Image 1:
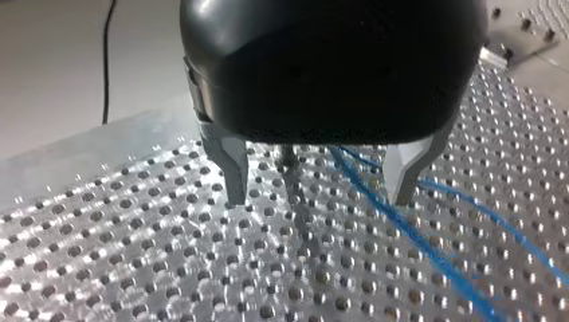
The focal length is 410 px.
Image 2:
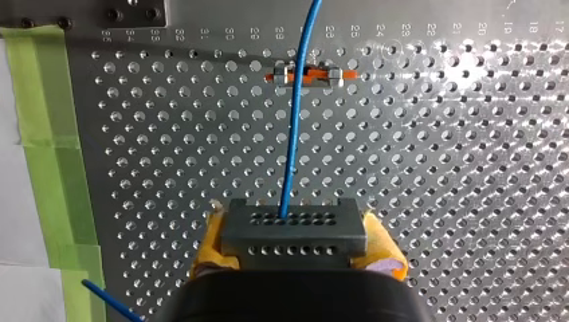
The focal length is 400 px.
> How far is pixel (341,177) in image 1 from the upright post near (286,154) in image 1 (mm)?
Close to 46 millimeters.
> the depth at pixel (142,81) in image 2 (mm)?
335 millimeters, roughly.
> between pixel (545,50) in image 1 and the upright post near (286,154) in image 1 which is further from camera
The more distant is pixel (545,50) in image 1.
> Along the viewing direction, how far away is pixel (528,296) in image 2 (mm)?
385 millimeters or so.
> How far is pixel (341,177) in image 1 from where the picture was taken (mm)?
I'd estimate 311 millimeters.
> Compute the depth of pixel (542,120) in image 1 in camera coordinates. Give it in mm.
About 367 millimeters from the camera.
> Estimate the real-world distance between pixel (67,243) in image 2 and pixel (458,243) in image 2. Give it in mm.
It's about 362 millimeters.
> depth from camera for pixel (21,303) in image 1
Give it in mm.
About 235 millimeters.
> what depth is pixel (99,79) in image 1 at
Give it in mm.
I'd estimate 398 millimeters.
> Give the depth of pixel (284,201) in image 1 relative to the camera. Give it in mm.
It's 293 millimeters away.
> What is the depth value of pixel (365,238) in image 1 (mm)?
Close to 274 millimeters.
